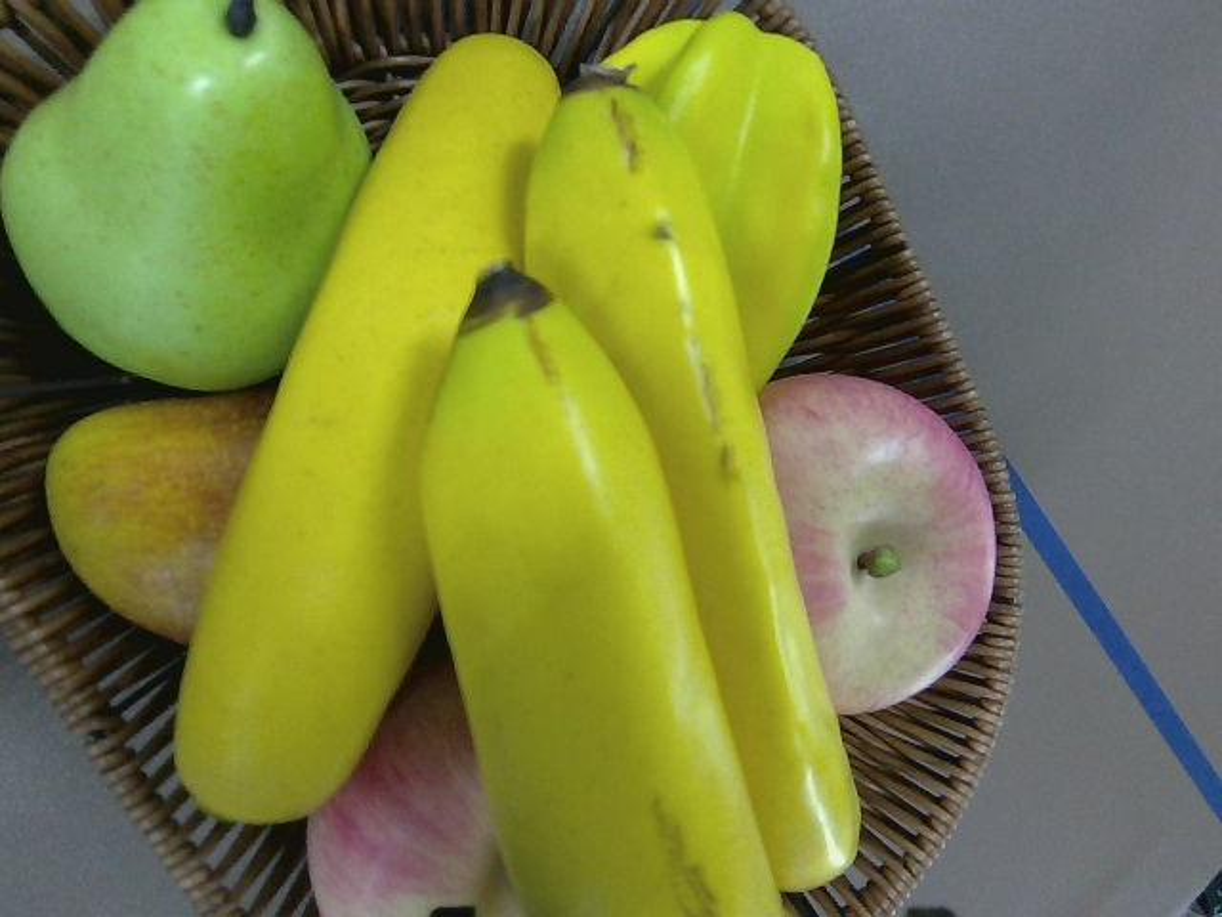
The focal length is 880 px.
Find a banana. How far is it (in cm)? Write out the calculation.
Location: (604, 746)
Opposite edges: (451, 643), (686, 578)
Apparent size = √((686 - 451)² + (643 - 578)²) = 244 px
Physical size ≈ 3.7 cm
Distance = focal length × physical size / apparent size = 880 × 3.7 / 244 = 13.3 cm
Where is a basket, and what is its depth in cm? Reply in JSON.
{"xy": [875, 325], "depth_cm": 24.9}
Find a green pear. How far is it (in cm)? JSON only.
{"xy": [180, 182], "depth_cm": 15.5}
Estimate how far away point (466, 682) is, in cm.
13.7
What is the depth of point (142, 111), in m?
0.151
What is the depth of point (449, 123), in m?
0.173
